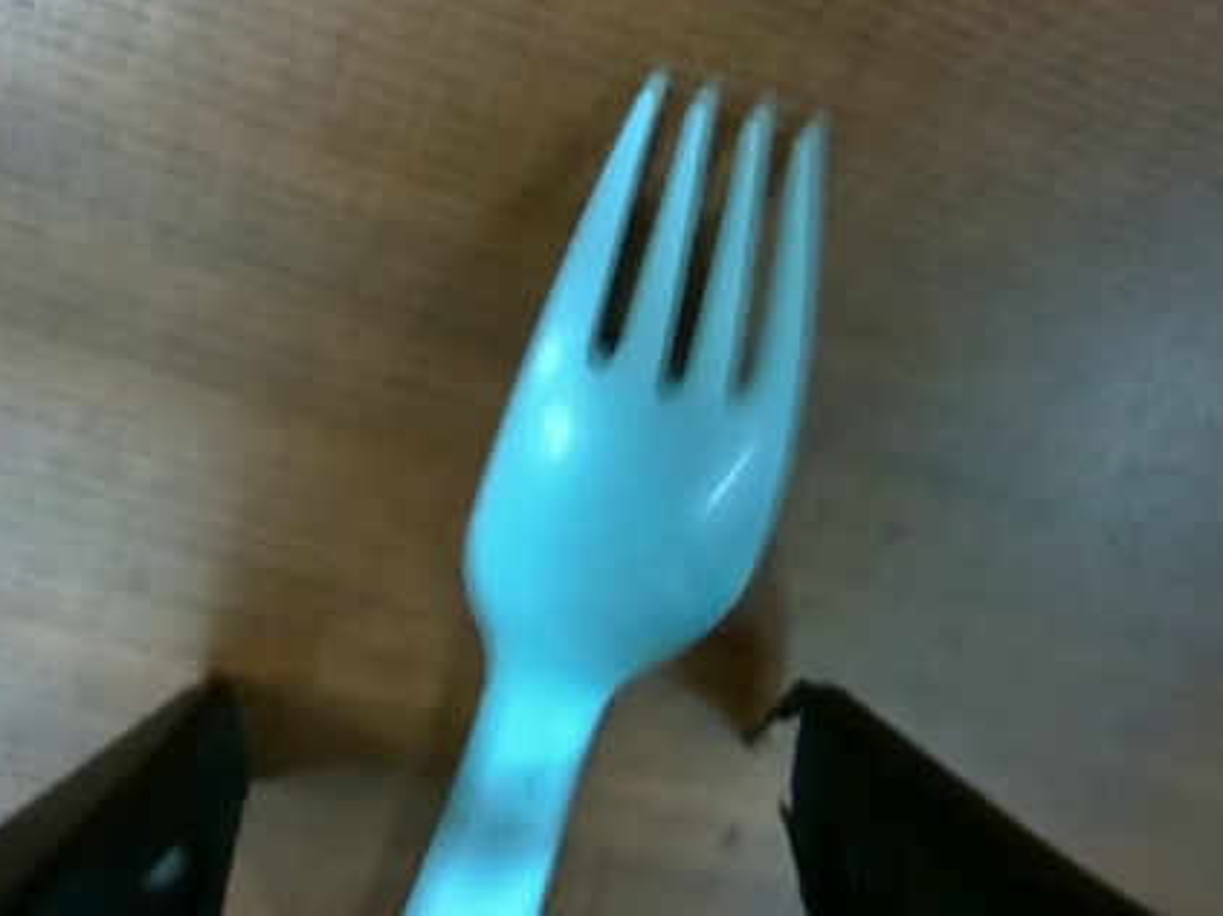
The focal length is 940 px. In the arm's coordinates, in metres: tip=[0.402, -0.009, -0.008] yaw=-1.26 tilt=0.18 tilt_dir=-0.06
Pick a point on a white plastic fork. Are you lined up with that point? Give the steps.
White plastic fork: at (641, 462)
Where the gripper would land: (514, 729)
Offset right in the image ~ 0.010 m
Offset up in the image ~ 0.031 m
Image right, in the arm's axes = (cos(yaw), sin(yaw)) = (cos(-1.26), sin(-1.26)) = (0.306, -0.952)
Image up, in the arm's axes = (-sin(yaw), cos(yaw)) = (0.952, 0.306)
Move = offset right * image right + offset up * image up = 0.010 * (0.306, -0.952) + 0.031 * (0.952, 0.306) = (0.033, 0.000) m
New position = tip + move = (0.402, -0.009) + (0.033, 0.000) = (0.435, -0.009) m
Distance to move = sqrt(0.033**2 + 0.000**2) = 0.033 m
Lined up (within 0.02 m)? 0.033 >= 0.02, so no
